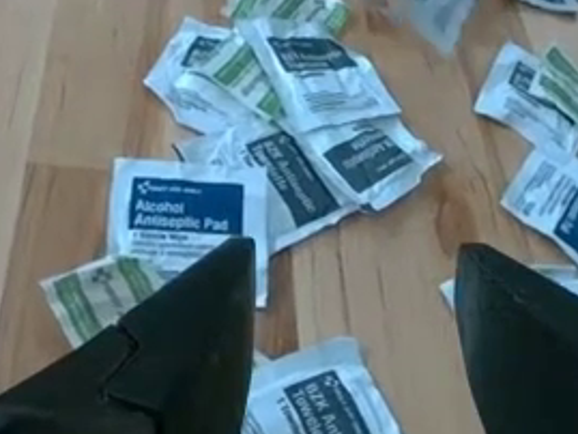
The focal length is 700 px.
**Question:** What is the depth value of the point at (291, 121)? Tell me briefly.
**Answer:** The point at (291, 121) appears at a camera distance of 10 inches.

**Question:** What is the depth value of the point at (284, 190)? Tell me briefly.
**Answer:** The point at (284, 190) appears at a camera distance of 10 inches.

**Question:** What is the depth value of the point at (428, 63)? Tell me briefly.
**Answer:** The point at (428, 63) appears at a camera distance of 12 inches.

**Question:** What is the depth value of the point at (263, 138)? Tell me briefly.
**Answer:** The point at (263, 138) appears at a camera distance of 10 inches.

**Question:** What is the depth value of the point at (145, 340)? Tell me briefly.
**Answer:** The point at (145, 340) appears at a camera distance of 3 inches.

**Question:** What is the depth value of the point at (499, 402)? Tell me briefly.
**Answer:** The point at (499, 402) appears at a camera distance of 4 inches.

